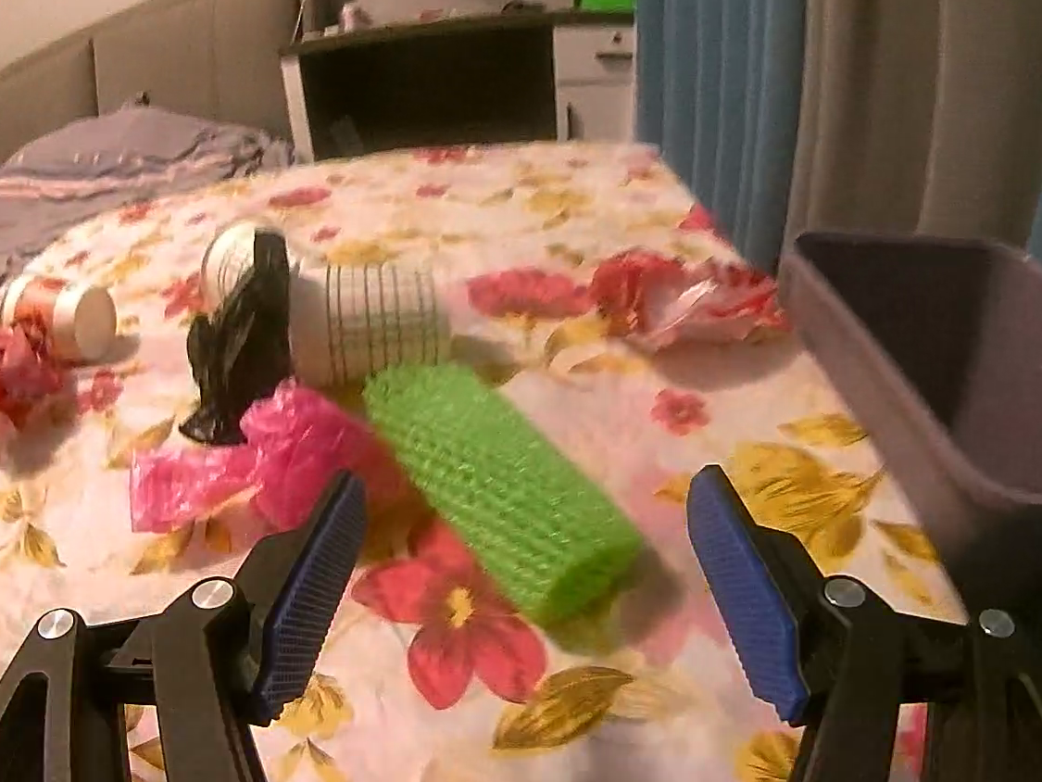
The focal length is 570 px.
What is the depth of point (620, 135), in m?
1.439
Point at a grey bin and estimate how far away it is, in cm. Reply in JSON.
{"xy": [1013, 417], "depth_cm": 32.2}
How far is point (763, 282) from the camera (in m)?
0.296
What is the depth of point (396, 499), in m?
0.214
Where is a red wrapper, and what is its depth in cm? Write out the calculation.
Position in the image: (653, 299)
Edges: (595, 305), (776, 285)
Size in the image = sqrt((776 - 595)**2 + (305 - 285)**2) = 182 px
True size ~ 10.0 cm
Depth = focal length * true size / size in the image = 570 * 10.0 / 182 = 31.3 cm
